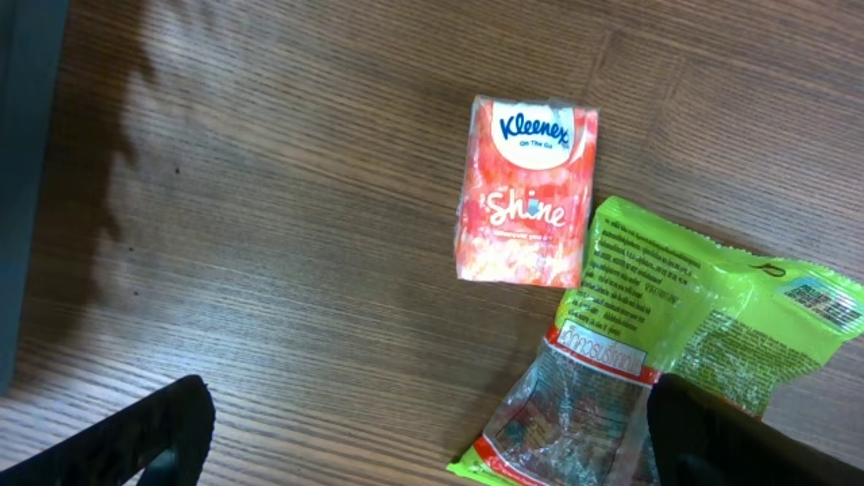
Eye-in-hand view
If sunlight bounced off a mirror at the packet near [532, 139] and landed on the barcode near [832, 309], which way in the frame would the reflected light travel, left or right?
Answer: right
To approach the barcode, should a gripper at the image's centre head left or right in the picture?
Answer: right
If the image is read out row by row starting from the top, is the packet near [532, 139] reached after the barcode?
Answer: no
